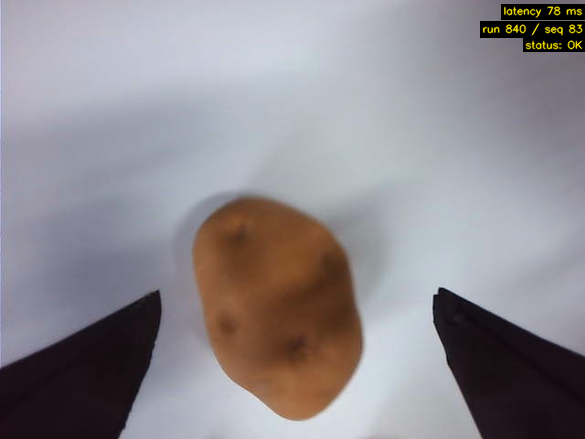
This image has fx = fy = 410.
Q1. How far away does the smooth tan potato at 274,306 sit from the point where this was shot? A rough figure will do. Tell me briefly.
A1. Looks like 158 mm.

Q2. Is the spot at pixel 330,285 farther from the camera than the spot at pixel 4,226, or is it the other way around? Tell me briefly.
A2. the spot at pixel 4,226

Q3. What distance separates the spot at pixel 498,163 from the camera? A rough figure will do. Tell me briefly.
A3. Somewhere near 250 mm.

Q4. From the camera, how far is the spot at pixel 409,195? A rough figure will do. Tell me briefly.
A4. Around 238 mm.

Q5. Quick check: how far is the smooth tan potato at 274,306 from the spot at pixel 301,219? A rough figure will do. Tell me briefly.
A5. Somewhere around 42 mm.

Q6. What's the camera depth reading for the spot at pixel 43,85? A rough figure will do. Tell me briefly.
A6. Maybe 219 mm.

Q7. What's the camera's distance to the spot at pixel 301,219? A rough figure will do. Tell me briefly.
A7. 181 mm, roughly.

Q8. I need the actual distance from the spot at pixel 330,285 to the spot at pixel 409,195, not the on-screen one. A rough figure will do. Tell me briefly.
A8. Roughly 93 mm.

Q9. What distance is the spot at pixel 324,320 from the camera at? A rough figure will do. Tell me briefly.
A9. 163 mm or so.

